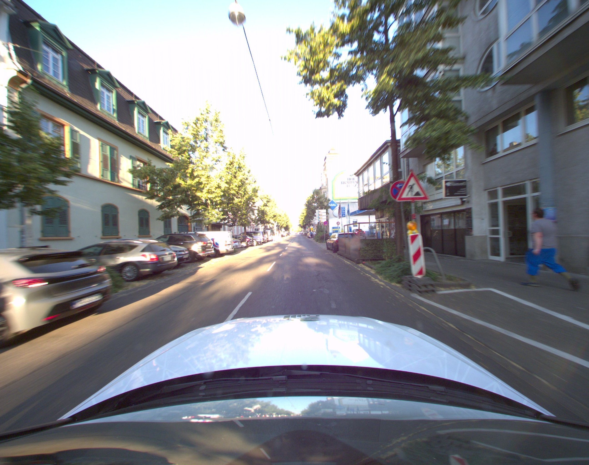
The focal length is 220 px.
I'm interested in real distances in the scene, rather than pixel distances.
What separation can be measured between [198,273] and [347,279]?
6291mm

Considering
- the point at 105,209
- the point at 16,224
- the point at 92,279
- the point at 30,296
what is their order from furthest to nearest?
the point at 105,209
the point at 16,224
the point at 92,279
the point at 30,296

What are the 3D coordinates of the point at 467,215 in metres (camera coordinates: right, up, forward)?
(7.37, 0.67, 9.62)

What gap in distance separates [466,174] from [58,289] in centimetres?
1332

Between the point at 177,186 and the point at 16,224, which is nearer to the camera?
the point at 16,224

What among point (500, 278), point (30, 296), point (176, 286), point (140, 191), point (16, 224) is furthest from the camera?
point (140, 191)

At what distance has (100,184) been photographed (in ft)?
45.5

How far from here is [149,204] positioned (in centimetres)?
1846

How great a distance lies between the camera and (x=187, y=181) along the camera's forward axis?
53.9 feet

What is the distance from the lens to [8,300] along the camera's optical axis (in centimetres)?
333

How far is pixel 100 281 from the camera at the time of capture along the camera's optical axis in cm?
456

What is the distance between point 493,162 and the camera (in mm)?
8832

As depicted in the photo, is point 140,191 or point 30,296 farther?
point 140,191

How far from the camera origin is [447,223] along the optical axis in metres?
11.3

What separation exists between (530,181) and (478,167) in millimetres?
2027

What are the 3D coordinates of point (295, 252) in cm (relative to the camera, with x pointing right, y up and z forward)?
(-26, -162, 1714)

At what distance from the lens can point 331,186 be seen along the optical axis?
52.5 m

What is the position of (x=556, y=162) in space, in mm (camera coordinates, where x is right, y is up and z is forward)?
(7831, 2057, 6697)

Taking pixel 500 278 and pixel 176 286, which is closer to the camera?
pixel 500 278

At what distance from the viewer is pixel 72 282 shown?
12.9 feet

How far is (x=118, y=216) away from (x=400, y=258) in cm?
1776

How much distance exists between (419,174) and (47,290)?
15790 mm

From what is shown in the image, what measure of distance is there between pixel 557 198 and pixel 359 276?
20.8 ft
